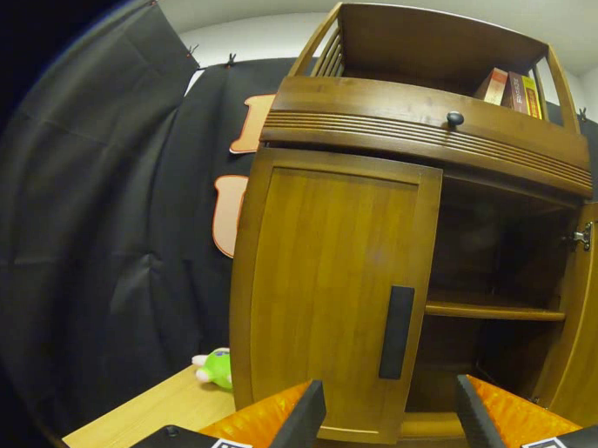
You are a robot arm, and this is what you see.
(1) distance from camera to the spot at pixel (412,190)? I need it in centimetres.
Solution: ~37.7 cm.
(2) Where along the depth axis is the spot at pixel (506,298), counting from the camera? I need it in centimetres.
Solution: ~47.4 cm.
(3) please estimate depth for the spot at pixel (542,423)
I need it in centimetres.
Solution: ~4.9 cm.
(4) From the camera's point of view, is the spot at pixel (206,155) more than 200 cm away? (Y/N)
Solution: N.
